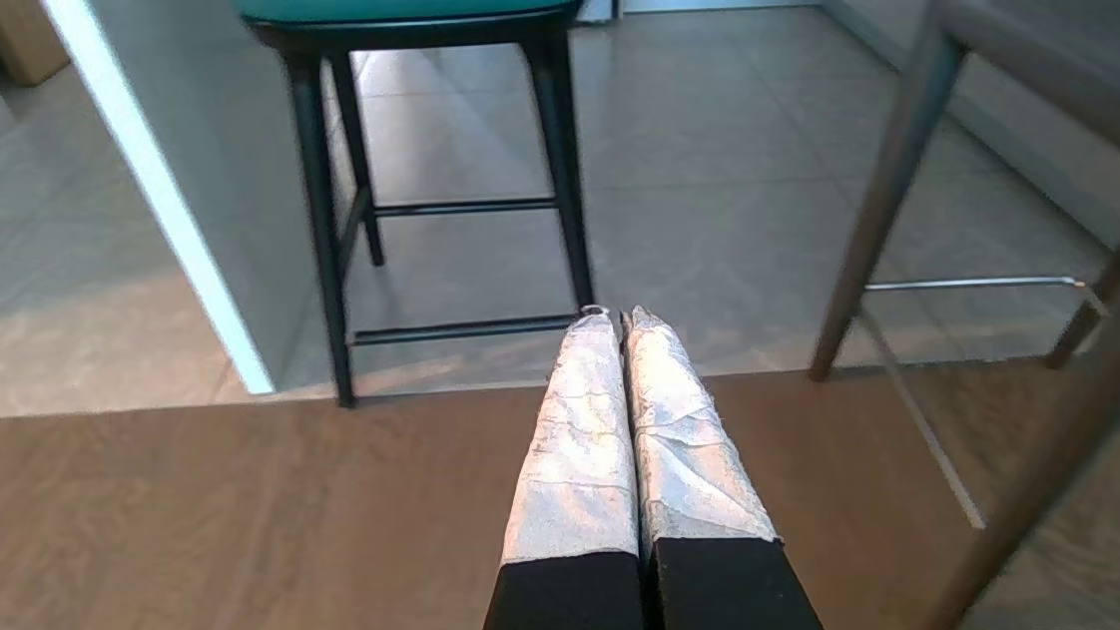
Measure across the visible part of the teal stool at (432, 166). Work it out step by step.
Physical size ≈ 34.1 cm
Endpoints: (307, 199), (576, 129)
Size in the image = √((576 − 307)² + (199 − 129)²) = 278 px
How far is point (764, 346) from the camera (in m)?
1.090
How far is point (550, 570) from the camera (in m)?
0.077
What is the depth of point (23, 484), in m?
0.925
